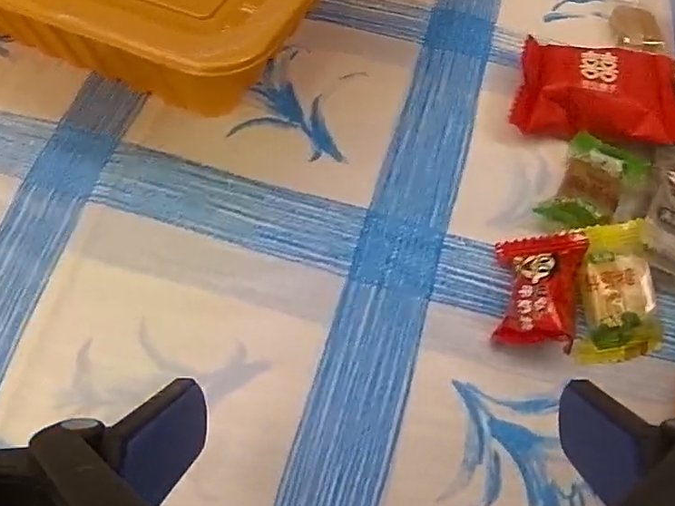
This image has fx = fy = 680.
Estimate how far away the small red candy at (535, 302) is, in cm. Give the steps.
Physical size ≈ 3.4 cm
Opposite edges: (531, 344), (542, 236)
Size in the image = √((542 − 531)² + (344 − 236)²) = 109 px
Distance = focal length × physical size ÷ size in the image = 680 × 3.4 ÷ 109 = 21.2 cm
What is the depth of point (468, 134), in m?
0.249
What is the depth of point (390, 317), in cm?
20.7
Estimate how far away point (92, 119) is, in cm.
23.3
